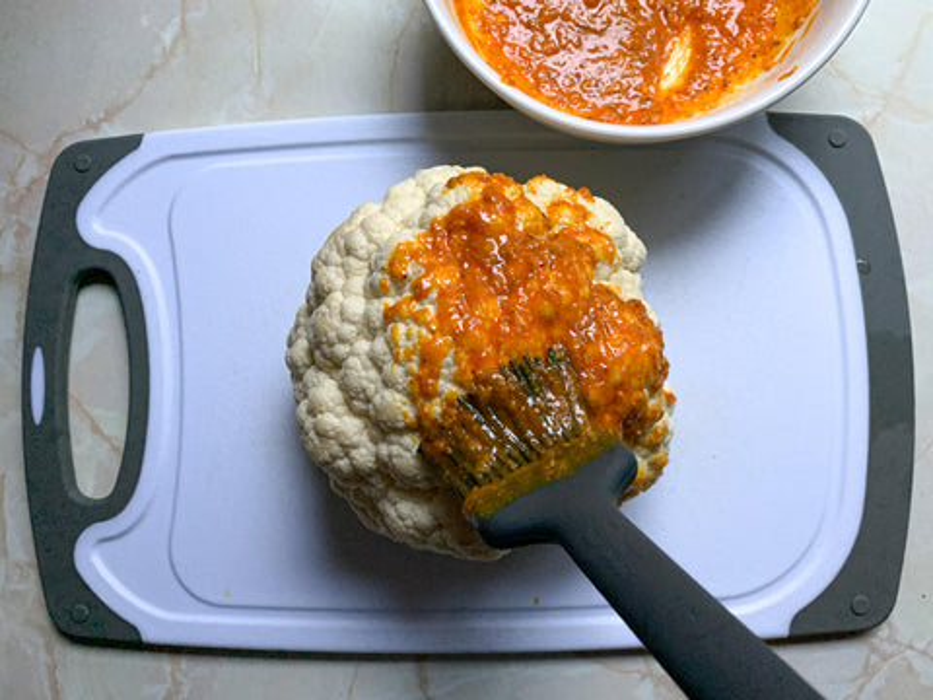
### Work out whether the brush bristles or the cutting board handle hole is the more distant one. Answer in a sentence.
The farther one is the cutting board handle hole.

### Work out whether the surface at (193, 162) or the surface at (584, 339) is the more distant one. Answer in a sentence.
The farther one is the surface at (193, 162).

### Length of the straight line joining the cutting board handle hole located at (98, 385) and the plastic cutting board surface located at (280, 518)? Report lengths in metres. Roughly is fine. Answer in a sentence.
It's about 0.10 m.

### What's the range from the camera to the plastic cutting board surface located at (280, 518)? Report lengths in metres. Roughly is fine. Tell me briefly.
0.59 m or so.

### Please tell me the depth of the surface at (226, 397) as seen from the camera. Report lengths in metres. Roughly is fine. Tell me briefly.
Maybe 0.59 m.

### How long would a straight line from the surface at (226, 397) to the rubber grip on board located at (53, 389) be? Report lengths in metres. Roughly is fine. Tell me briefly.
0.07 m

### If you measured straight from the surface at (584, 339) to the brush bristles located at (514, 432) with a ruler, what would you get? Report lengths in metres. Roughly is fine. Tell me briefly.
Around 0.04 m.

